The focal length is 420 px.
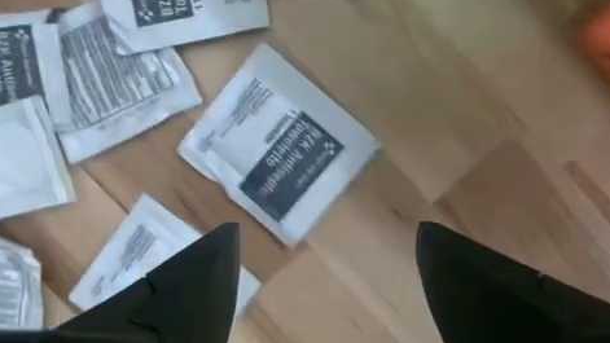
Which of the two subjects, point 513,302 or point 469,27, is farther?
point 469,27

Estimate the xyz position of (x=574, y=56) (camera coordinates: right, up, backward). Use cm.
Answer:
(9.5, 4.1, -14.9)

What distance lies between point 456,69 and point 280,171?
73mm

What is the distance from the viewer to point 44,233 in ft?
0.522

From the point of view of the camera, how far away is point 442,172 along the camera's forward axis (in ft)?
0.508

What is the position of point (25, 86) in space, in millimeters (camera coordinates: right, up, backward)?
(-103, 31, -151)

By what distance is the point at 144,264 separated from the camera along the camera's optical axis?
6.28 inches

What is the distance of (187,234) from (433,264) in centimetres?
9.6

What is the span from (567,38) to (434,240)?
0.104 meters

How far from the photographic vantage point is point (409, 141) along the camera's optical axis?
15.4 cm

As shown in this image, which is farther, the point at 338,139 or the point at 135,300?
the point at 338,139

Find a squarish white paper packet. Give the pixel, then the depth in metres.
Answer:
(280, 155), 0.154 metres

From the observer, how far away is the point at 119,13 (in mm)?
147

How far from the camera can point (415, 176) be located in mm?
155

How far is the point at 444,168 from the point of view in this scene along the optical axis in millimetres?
155

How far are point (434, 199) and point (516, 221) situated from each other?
3.1 centimetres

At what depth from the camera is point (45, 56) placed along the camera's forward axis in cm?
15.0
